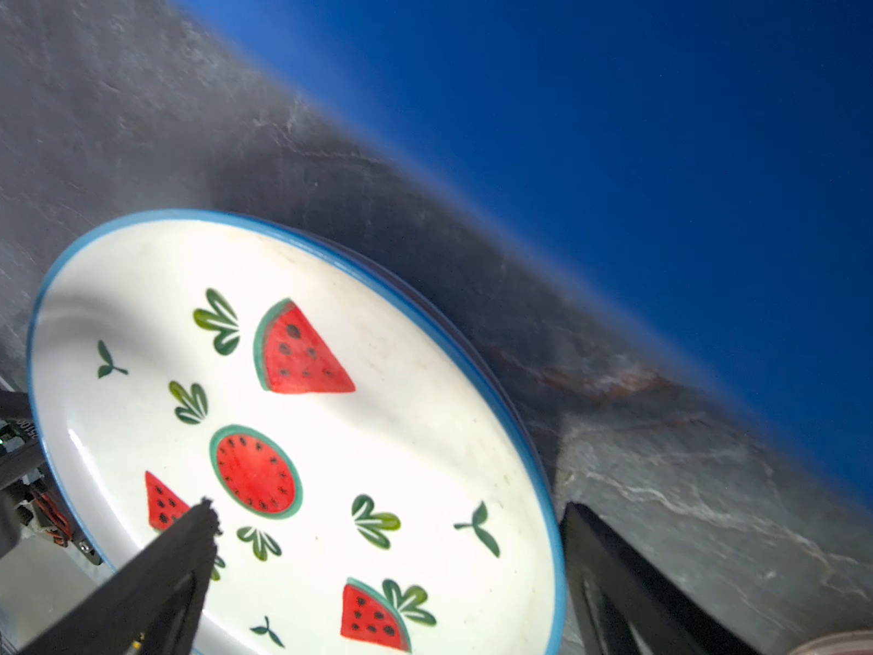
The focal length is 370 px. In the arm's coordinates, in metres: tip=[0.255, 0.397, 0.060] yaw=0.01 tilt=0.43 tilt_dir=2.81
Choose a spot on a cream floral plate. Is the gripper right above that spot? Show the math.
Cream floral plate: at (240, 369)
Spot straight below the gripper: (408, 470)
Error right in the picture ≈ -0.061 m
Error up in the picture ≈ 0.022 m
Picture right, in the arm's axes = (cos(yaw), sin(yaw)) = (cos(0.01), sin(0.01)) = (1.000, 0.010)
Picture up, in the arm's axes = (-sin(yaw), cos(yaw)) = (-0.010, 1.000)
Move = error right * picture right + error up * picture up = -0.061 * (1.000, 0.010) + 0.022 * (-0.010, 1.000) = (-0.061, 0.021) m
Target = tip + move = (0.255, 0.397) + (-0.061, 0.021) = (0.194, 0.418) m
Distance to move = sqrt((-0.061)^2 + 0.021^2) = 0.065 m
Lined up (within 0.02 m)? 0.065 >= 0.02, so no
